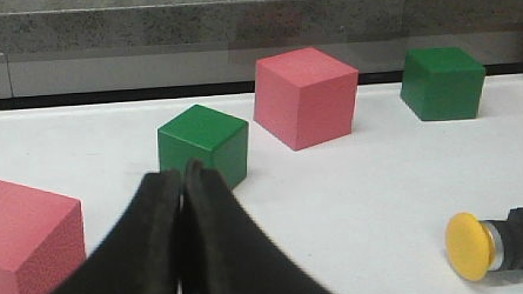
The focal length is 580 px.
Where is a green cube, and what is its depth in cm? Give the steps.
Pixel: (201, 133)
Opposite edges: (158, 132), (246, 153)
Apparent span = √((246 - 158)² + (153 - 132)²) = 90 px
Physical span ≈ 6.5 cm
Distance from the camera = focal length × physical span / apparent span = 580 × 6.5 / 90 = 41.9 cm
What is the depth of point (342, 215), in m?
0.395
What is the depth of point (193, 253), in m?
0.099
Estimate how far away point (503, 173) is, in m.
0.435
